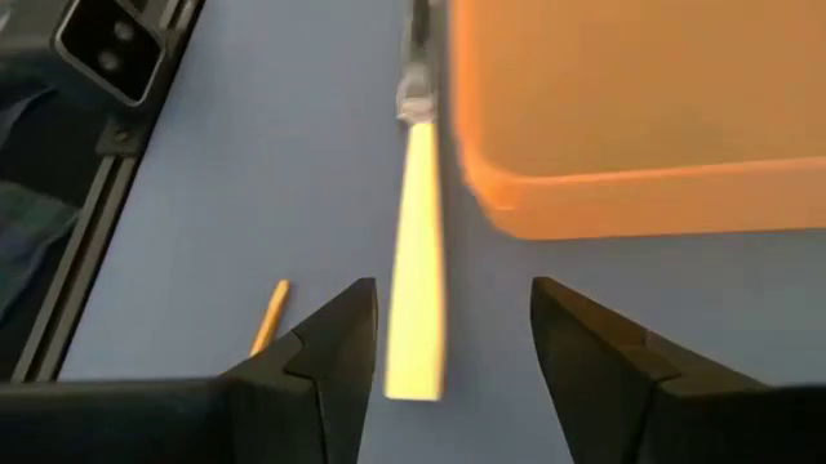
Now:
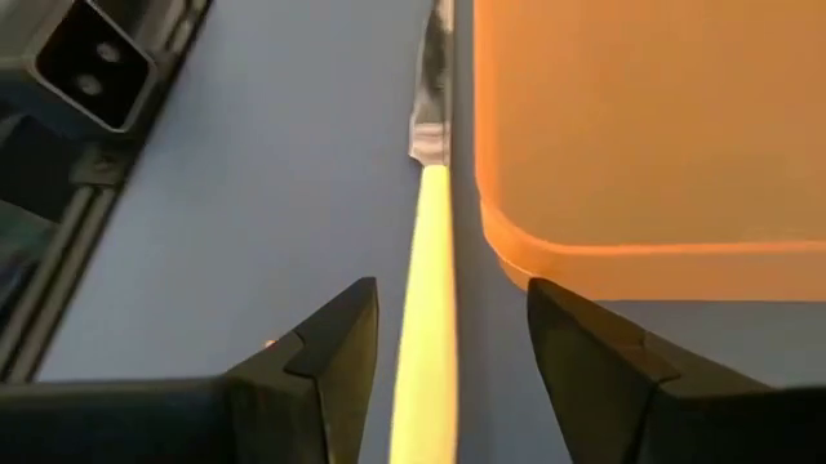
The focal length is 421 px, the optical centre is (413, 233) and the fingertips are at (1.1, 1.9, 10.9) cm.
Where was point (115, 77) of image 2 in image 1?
[130, 54]
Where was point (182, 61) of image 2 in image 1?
[186, 37]
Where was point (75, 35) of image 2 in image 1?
[92, 14]
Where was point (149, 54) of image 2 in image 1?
[155, 34]
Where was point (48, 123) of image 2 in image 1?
[74, 97]
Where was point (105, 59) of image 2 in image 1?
[121, 38]
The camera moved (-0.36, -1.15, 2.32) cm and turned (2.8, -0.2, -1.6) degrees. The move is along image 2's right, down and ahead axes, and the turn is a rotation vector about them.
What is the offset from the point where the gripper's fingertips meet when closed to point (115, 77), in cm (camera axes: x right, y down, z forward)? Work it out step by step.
Match in image 1: (130, 54)
Lens distortion: small
Without the rotation = (130, 54) rotated by (-2.8, 0.2, 1.6) degrees = (142, 71)
Parallax in x = 142 - 115 = 27 px
Pixels from centre = 142 - 413 = -271 px
Depth = (focal length × move right - pixels from centre × move ahead) / parallax = (421 × (-0.36) - (-271) × 2.32) / 27 = (-151.56 - (-628.72)) / 27 = 477.16 / 27 = 17.7 cm
Right of the camera ≈ -12.7 cm
Down from the camera ≈ -6.6 cm
From the fingertips = (right, down, depth) - fingertips = (-12.7, -6.6, 17.7) - (1.1, 1.9, 10.9) = (-13.8, -8.5, 6.8) cm
Between the fingers? no
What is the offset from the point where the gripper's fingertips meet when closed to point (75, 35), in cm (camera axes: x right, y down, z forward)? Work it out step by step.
Match in image 1: (92, 14)
Lens distortion: small
Without the rotation = (92, 14) rotated by (-2.8, 0.2, 1.6) degrees = (108, 32)
Parallax in x = 108 - 75 = 33 px
Pixels from centre = 108 - 413 = -305 px
Depth = (focal length × move right - pixels from centre × move ahead) / parallax = (421 × (-0.36) - (-305) × 2.32) / 33 = (-151.56 - (-707.6)) / 33 = 556.04 / 33 = 16.8 cm
Right of the camera = (x - centre x) × depth / focal length = (75 - 413) × 16.8 / 421 = -13.5 cm
Down from the camera = (y - centre y) × depth / focal length = (35 - 233) × 16.8 / 421 = -7.9 cm
From the fingertips = (right, down, depth) - fingertips = (-13.5, -7.9, 16.8) - (1.1, 1.9, 10.9) = (-14.6, -9.8, 5.9) cm
Between the fingers? no
